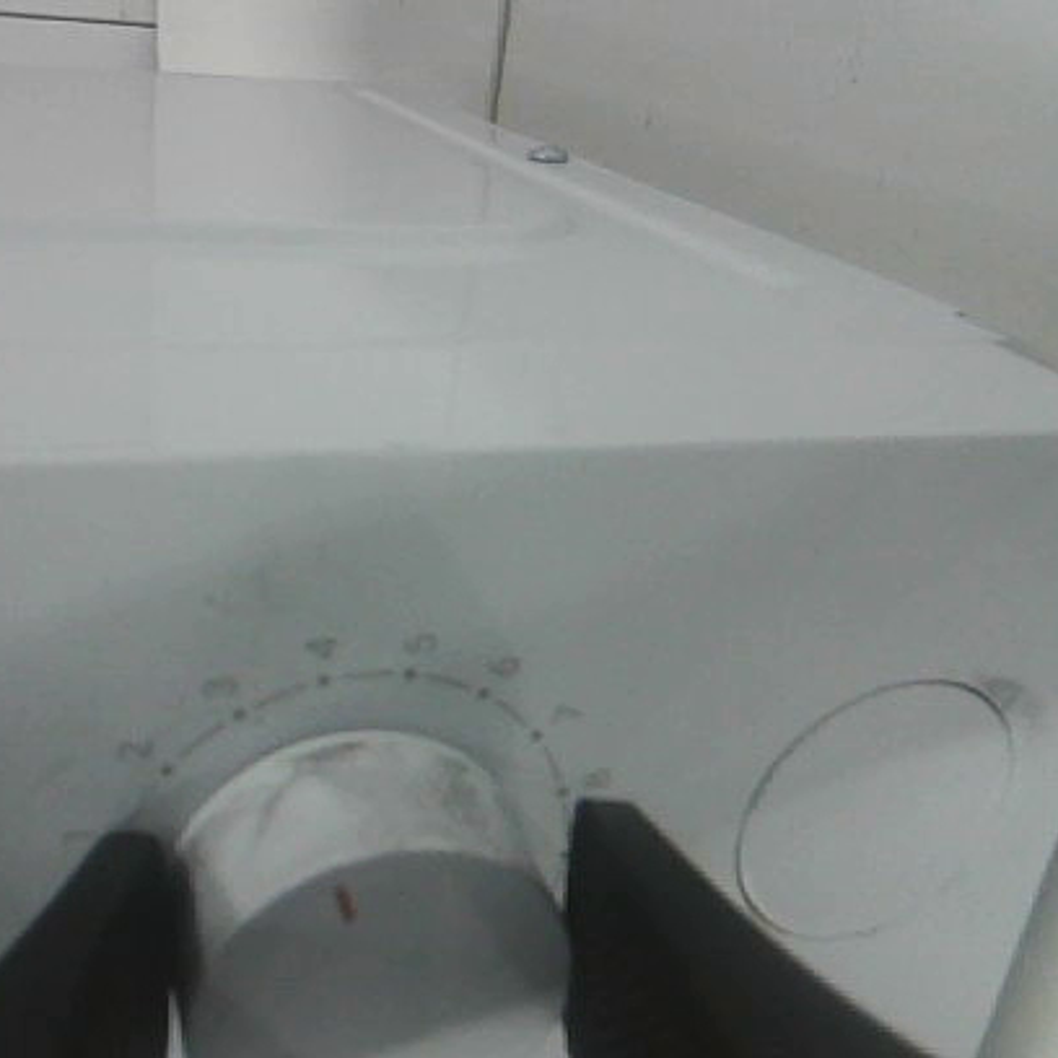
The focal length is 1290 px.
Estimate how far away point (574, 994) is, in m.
0.112
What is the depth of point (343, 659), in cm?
11.8
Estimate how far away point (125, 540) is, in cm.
10.8
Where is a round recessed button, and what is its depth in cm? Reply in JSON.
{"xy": [875, 805], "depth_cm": 14.3}
